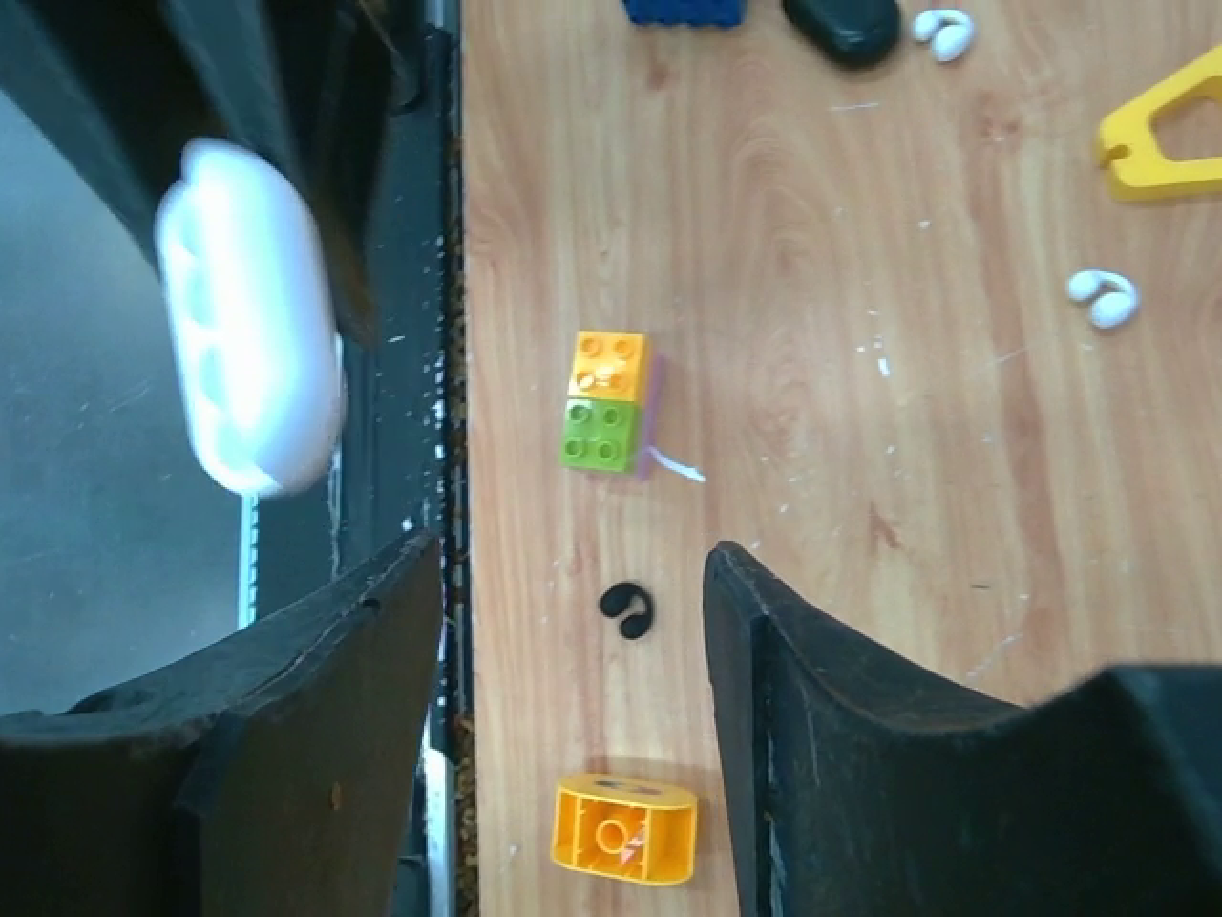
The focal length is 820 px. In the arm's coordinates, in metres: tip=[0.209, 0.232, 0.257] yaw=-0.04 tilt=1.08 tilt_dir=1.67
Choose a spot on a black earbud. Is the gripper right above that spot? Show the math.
Black earbud: at (625, 600)
Going straight down, the gripper lands at: (732, 584)
Error right in the picture: about -0.051 m
Error up in the picture: about -0.007 m
Picture right, in the arm's axes = (cos(yaw), sin(yaw)) = (cos(-0.04), sin(-0.04)) = (0.999, -0.040)
Picture up, in the arm's axes = (-sin(yaw), cos(yaw)) = (0.040, 0.999)
Move = error right * picture right + error up * picture up = -0.051 * (0.999, -0.040) + (-0.007) * (0.040, 0.999) = (-0.051, -0.005) m
Target = tip + move = (0.209, 0.232) + (-0.051, -0.005) = (0.158, 0.227) m
Length of the move = sqrt((-0.051)^2 + (-0.005)^2) = 0.051 m
Lined up (within 0.02 m)? 0.051 >= 0.02, so no
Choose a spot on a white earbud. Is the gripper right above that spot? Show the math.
White earbud: at (1114, 306)
Going straight down, the gripper lands at: (732, 584)
Error right in the picture: about 0.165 m
Error up in the picture: about 0.112 m
Picture right, in the arm's axes = (cos(yaw), sin(yaw)) = (cos(-0.04), sin(-0.04)) = (0.999, -0.040)
Picture up, in the arm's axes = (-sin(yaw), cos(yaw)) = (0.040, 0.999)
Move = error right * picture right + error up * picture up = 0.165 * (0.999, -0.040) + 0.112 * (0.040, 0.999) = (0.169, 0.105) m
Target = tip + move = (0.209, 0.232) + (0.169, 0.105) = (0.378, 0.337) m
Length of the move = sqrt(0.169^2 + 0.105^2) = 0.199 m
Lined up (within 0.02 m)? 0.199 >= 0.02, so no
